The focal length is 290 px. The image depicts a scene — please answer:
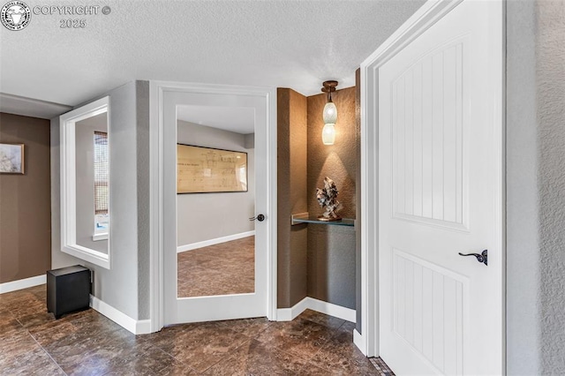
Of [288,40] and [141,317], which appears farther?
[141,317]

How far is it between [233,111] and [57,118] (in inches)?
94.7

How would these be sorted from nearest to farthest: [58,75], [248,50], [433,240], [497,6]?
[497,6]
[433,240]
[248,50]
[58,75]

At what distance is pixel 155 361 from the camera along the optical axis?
202cm

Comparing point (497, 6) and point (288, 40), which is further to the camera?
point (288, 40)

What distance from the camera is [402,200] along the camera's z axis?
1.77 meters

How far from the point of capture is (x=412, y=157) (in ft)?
5.45

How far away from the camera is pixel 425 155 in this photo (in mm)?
1564

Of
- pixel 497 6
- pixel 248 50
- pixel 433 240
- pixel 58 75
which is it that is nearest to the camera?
pixel 497 6

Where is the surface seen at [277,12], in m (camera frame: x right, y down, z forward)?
(-0.02, -0.87, 1.46)

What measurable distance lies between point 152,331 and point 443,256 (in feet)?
7.38

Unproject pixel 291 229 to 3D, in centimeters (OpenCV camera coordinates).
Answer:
(8, 37, 263)

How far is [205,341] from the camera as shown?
227cm

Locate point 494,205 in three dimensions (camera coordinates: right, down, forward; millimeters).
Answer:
(826, 67, 1145)

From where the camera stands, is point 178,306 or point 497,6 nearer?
point 497,6

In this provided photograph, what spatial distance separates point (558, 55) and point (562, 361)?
1015 mm

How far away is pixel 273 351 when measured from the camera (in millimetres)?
2129

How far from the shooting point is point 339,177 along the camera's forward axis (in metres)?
2.65

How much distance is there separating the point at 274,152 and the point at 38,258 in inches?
129

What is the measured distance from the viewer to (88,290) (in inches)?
114

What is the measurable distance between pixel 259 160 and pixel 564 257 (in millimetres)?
2049

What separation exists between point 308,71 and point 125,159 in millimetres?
1662

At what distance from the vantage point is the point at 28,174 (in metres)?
3.48
